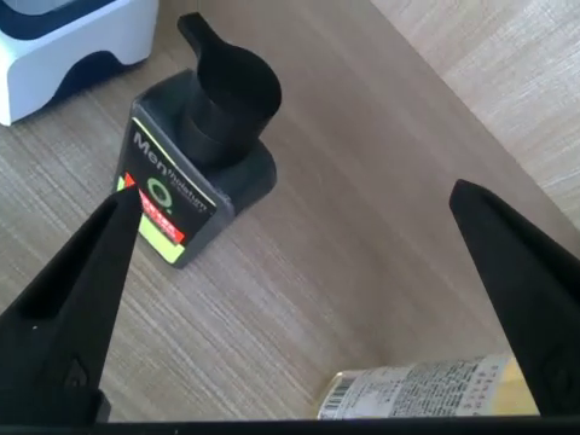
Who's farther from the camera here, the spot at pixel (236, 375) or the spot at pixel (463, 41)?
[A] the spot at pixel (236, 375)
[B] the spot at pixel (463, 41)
B
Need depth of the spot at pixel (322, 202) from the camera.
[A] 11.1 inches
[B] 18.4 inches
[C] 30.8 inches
A
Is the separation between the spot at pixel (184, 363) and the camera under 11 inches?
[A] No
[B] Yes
B
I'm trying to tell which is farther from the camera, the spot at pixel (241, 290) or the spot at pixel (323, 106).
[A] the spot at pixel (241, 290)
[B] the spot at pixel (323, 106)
B
